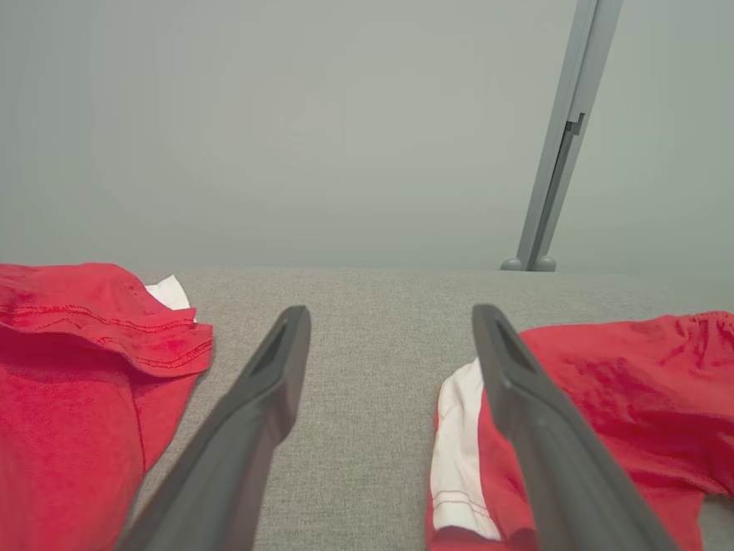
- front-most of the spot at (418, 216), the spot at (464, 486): the spot at (464, 486)
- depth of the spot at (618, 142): 665 mm
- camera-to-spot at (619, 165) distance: 684 mm
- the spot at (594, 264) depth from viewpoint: 779 mm
